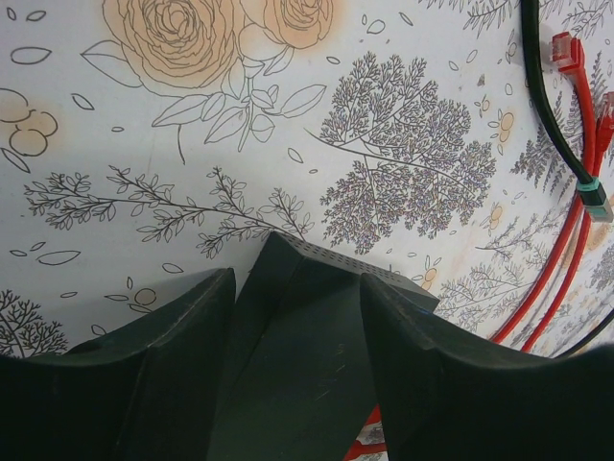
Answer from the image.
Q: what depth is point (187,230) at
(A) 29.3 centimetres
(B) 13.5 centimetres
A: (B) 13.5 centimetres
Q: what depth is point (289,386) at
(A) 10.0 centimetres
(B) 6.3 centimetres
(C) 16.0 centimetres
(D) 25.6 centimetres
A: (C) 16.0 centimetres
Q: what depth is point (519,172) at
(A) 48.8 centimetres
(B) 23.4 centimetres
A: (B) 23.4 centimetres
Q: what depth is point (342,38) at
(A) 9.1 centimetres
(B) 20.3 centimetres
(C) 13.6 centimetres
A: (C) 13.6 centimetres
Q: what depth is point (179,327) at
(A) 66.9 centimetres
(B) 34.1 centimetres
(C) 8.9 centimetres
(D) 17.4 centimetres
A: (C) 8.9 centimetres
Q: what depth is point (26,46) at
(A) 9.3 centimetres
(B) 6.3 centimetres
(C) 4.2 centimetres
(D) 13.8 centimetres
A: (A) 9.3 centimetres
Q: Report the depth value at point (402,239).
(A) 51.3 centimetres
(B) 82.1 centimetres
(C) 32.0 centimetres
(D) 20.0 centimetres
A: (D) 20.0 centimetres
